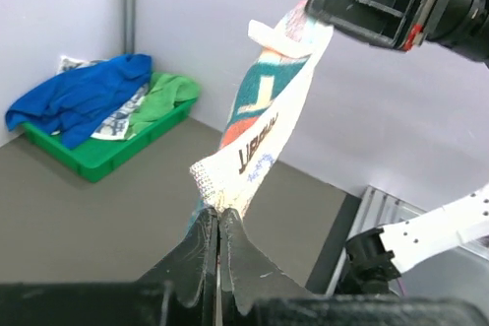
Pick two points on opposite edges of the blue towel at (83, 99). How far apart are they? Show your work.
Real size ≈ 14.4 cm
Edges: (66, 72), (99, 124)
Size in pixels = √((99 − 66)² + (124 − 72)²) = 62 px
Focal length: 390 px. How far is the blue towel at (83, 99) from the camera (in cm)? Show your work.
Distance = focal length × real size ÷ size in pixels = 390 × 14.4 ÷ 62 = 90.6 cm
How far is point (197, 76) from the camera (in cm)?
102.0
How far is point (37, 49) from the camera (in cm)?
82.2
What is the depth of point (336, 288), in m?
0.715
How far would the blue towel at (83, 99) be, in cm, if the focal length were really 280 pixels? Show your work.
Distance = focal length × real size ÷ size in pixels = 280 × 14.4 ÷ 62 = 65.0 cm
